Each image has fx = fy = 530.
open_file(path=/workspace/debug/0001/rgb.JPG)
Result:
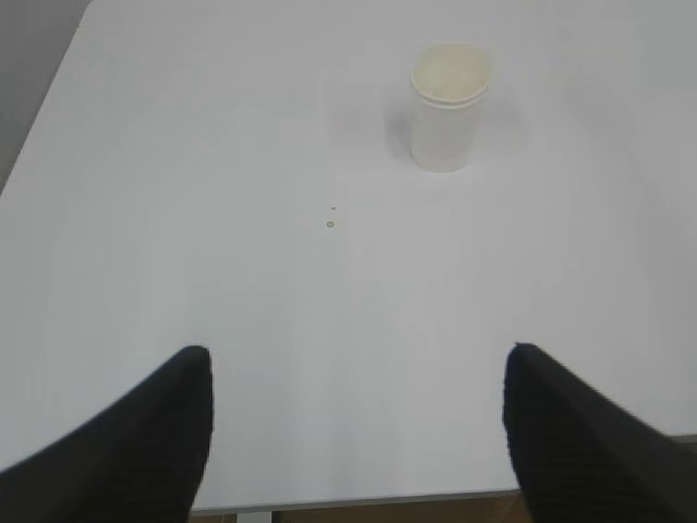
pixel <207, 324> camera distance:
395 millimetres
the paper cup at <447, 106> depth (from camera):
409 millimetres
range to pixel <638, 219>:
439 millimetres
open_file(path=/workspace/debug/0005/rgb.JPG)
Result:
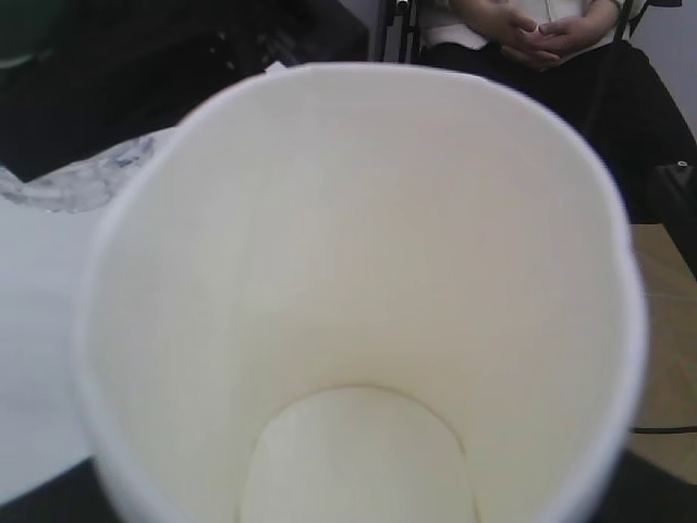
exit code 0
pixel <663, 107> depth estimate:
1190 millimetres
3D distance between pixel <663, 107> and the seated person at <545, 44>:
296 millimetres
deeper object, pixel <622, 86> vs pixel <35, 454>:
Pixel <622, 86>
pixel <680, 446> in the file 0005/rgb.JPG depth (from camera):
1118 millimetres
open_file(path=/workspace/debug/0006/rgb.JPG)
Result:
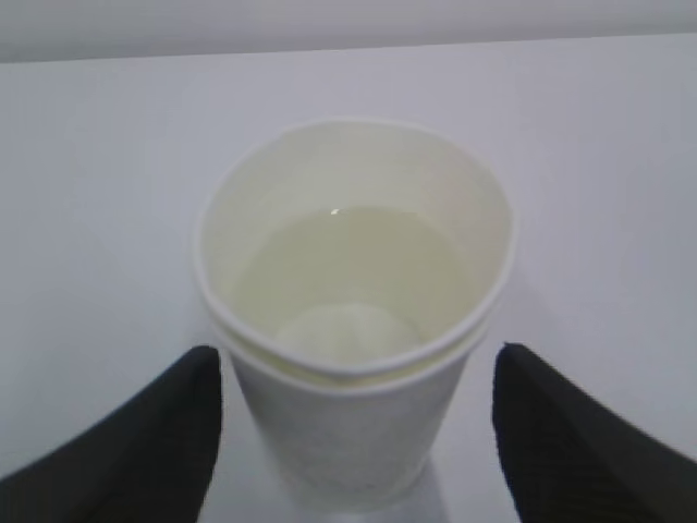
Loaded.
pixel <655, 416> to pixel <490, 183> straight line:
131 millimetres
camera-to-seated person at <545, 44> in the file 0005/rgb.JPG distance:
1185 millimetres
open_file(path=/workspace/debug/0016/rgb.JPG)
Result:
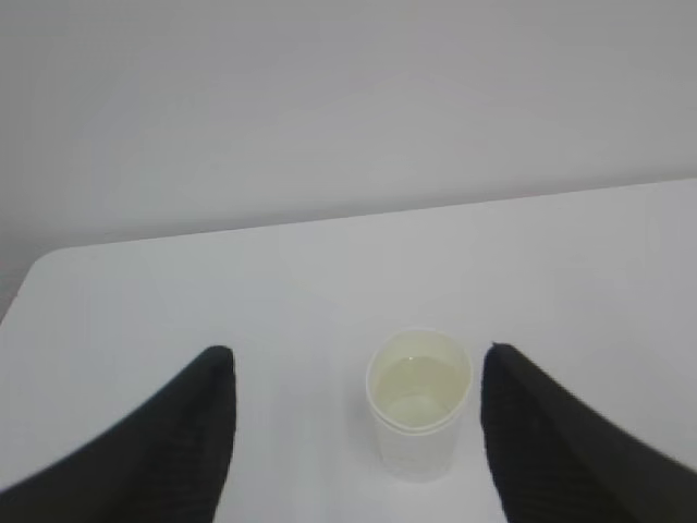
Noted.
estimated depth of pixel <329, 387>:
437 millimetres
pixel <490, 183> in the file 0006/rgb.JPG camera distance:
271 millimetres
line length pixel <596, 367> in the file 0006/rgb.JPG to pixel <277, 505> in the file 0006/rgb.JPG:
119 millimetres
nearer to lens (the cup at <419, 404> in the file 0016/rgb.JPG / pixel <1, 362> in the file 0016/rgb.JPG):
The cup at <419, 404> in the file 0016/rgb.JPG
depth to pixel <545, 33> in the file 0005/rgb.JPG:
1180 millimetres
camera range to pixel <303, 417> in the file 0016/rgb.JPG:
417 millimetres
